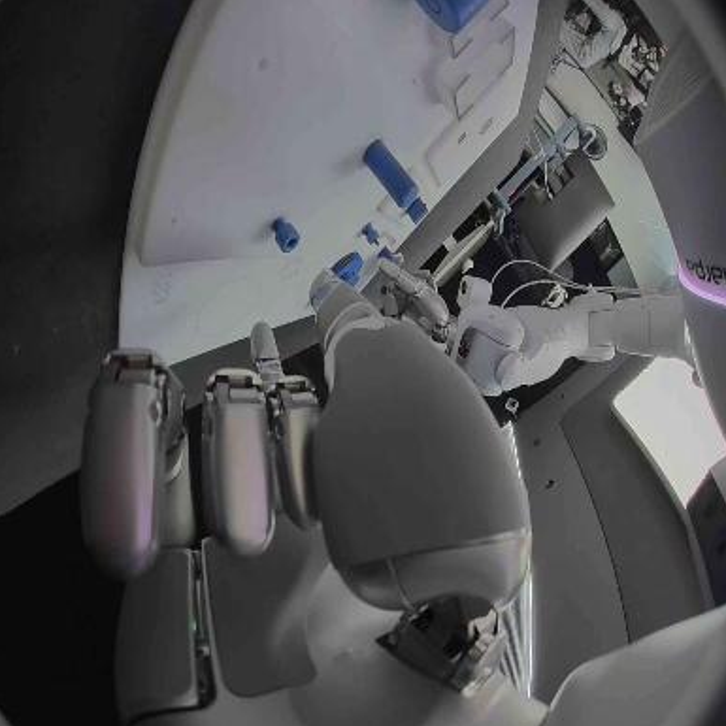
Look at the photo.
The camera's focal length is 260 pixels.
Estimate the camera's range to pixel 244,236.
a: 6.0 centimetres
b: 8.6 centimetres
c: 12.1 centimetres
c: 12.1 centimetres
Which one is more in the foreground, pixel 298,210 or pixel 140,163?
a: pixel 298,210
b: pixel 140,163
b: pixel 140,163
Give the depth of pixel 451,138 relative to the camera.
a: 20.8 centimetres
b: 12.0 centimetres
a: 20.8 centimetres
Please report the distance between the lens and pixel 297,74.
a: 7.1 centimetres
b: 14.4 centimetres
a: 7.1 centimetres
